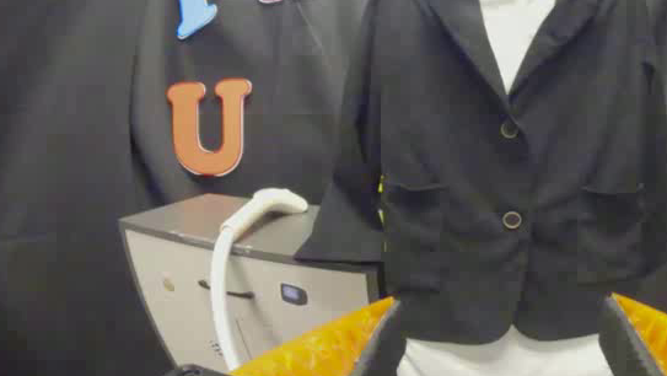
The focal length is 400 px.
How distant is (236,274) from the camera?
63.6cm

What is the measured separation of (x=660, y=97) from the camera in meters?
0.40

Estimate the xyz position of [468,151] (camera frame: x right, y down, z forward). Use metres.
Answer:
(0.173, -0.053, 0.484)

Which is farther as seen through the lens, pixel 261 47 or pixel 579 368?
pixel 261 47

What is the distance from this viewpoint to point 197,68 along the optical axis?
112.5 centimetres

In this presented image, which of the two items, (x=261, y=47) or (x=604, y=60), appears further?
(x=261, y=47)

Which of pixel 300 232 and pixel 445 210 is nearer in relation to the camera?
pixel 445 210

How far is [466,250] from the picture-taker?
48.7 cm

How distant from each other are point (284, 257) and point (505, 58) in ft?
1.50

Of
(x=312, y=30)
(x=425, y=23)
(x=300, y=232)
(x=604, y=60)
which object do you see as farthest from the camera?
(x=312, y=30)

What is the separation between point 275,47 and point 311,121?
0.858ft

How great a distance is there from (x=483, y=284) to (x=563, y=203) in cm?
16.2

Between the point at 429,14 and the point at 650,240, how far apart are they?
498 mm

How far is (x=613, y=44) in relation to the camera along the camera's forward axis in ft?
1.28

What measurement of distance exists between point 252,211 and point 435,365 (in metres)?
0.43

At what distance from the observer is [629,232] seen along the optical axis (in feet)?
1.38

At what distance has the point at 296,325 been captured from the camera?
0.62 meters

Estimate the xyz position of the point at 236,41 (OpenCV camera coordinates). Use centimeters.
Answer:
(-32.4, -45.8, 107.3)

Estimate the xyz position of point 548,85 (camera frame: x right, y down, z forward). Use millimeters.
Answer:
(265, -150, 430)

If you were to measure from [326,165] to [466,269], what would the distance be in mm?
619

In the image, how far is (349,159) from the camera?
2.001ft

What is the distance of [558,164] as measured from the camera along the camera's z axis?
17.19 inches

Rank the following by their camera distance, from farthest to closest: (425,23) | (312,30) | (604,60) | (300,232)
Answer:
(312,30)
(300,232)
(425,23)
(604,60)
